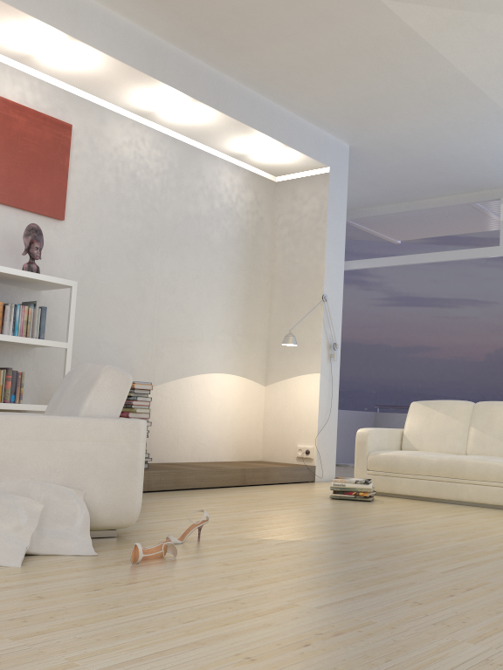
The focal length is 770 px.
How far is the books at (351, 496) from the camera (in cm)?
620.8
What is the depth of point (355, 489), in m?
6.200
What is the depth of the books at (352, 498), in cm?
620.5
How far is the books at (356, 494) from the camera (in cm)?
620.3
